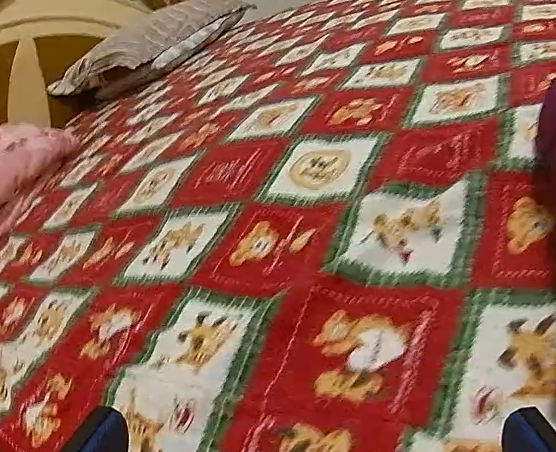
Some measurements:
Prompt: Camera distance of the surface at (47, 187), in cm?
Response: 73.4 centimetres or so.

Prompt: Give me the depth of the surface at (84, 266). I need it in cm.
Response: 40.6 centimetres.

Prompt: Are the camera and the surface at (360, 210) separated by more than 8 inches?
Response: yes

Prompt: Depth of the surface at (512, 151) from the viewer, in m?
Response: I'd say 0.269 metres.

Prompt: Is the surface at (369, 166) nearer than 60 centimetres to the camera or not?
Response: yes

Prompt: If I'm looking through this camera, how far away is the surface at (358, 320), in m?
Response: The depth is 0.222 metres.

